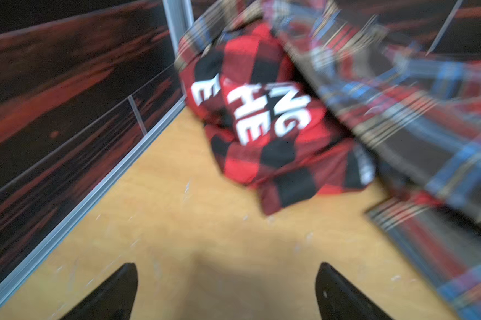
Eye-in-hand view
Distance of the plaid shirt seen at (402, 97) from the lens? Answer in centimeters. 19.8
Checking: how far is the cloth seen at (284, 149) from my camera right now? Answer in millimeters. 193
